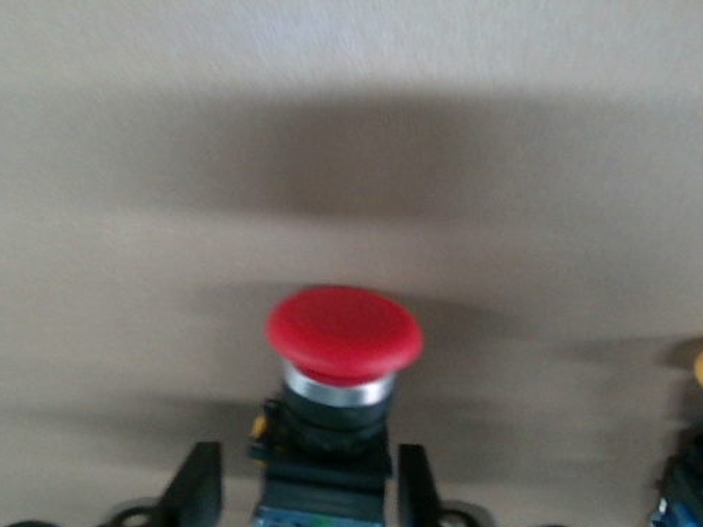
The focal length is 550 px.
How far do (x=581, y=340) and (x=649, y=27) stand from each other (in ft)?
0.27

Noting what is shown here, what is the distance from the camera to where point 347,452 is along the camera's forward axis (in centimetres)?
13.8

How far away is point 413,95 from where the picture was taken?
0.454 ft

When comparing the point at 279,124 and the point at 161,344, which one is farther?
the point at 161,344

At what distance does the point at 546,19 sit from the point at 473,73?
0.02 m

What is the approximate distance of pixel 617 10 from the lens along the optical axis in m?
0.13

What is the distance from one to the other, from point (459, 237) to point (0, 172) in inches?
5.06

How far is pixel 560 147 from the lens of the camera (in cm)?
13.9

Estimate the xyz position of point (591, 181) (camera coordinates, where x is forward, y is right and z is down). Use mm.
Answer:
(141, 61, -21)

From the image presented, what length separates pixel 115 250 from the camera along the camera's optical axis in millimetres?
157

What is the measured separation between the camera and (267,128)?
0.14 meters

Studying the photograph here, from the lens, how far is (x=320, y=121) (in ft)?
0.47

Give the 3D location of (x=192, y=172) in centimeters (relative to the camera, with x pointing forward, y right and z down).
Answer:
(14.8, -4.3, -2.4)

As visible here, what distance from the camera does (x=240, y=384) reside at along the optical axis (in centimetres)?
16.7

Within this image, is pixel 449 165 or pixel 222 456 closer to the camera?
pixel 449 165

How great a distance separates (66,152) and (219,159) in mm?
43

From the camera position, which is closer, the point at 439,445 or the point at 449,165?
the point at 449,165

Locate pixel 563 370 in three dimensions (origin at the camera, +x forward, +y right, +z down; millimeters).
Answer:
(157, 61, 31)

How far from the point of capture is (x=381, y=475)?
14.0 centimetres

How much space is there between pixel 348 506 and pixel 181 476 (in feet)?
0.14

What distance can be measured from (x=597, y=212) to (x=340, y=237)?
68mm
